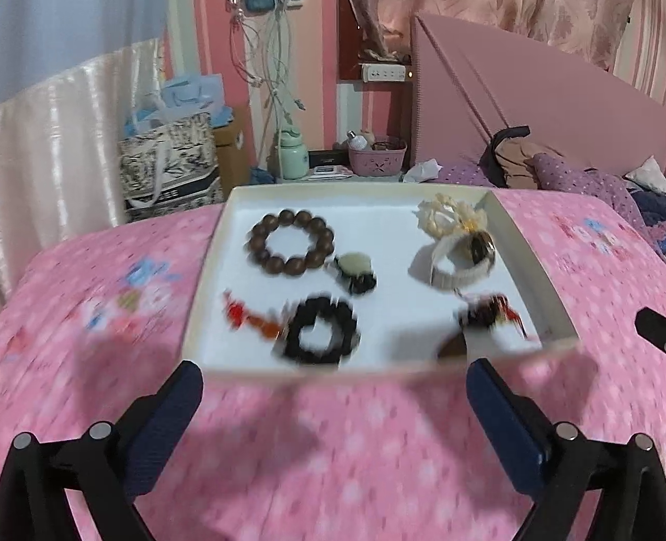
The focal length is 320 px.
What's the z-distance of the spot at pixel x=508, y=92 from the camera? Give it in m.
0.902 m
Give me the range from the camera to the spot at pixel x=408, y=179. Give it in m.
1.011 m
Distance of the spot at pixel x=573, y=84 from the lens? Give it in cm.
90.2 cm
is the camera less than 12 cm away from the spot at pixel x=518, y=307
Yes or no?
no
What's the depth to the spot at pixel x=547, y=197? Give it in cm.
43.8 cm
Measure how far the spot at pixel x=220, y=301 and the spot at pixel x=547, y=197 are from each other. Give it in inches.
19.9 in
